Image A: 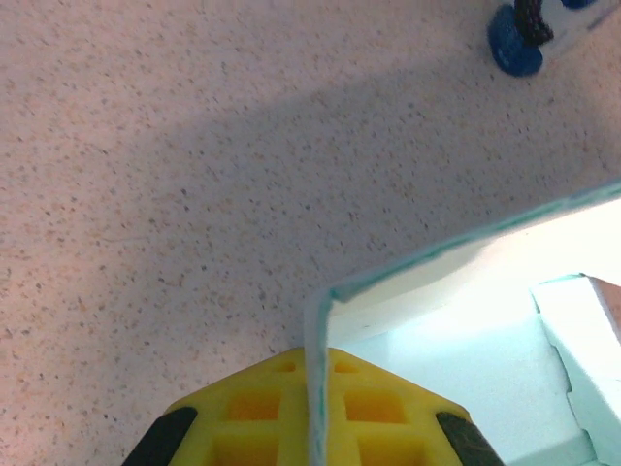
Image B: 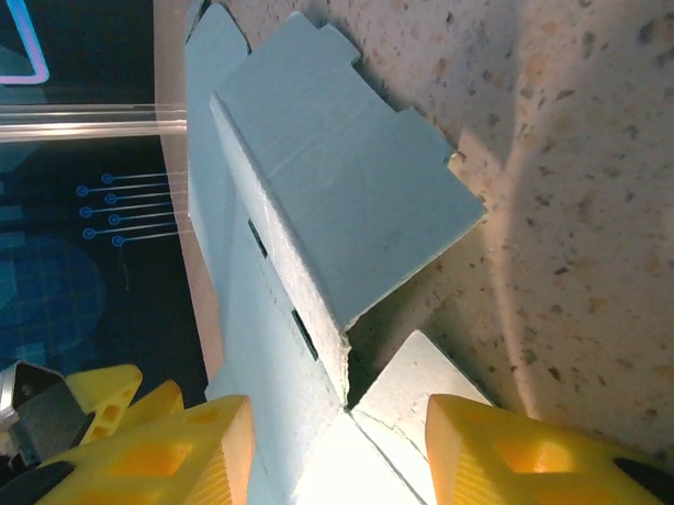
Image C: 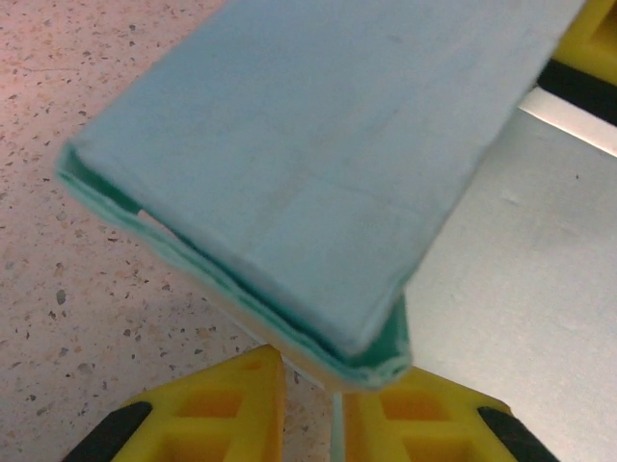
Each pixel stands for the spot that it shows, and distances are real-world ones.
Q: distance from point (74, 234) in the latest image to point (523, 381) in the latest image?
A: 17.2 centimetres.
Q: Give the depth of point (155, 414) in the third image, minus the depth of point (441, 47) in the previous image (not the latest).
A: -2.9 centimetres.
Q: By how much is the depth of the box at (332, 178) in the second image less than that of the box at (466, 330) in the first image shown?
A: 10.1 centimetres.
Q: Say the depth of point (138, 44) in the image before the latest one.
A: 60.4 centimetres.
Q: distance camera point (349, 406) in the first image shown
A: 7.0 centimetres.
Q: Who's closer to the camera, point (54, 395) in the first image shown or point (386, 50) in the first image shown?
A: Point (54, 395) in the first image shown.
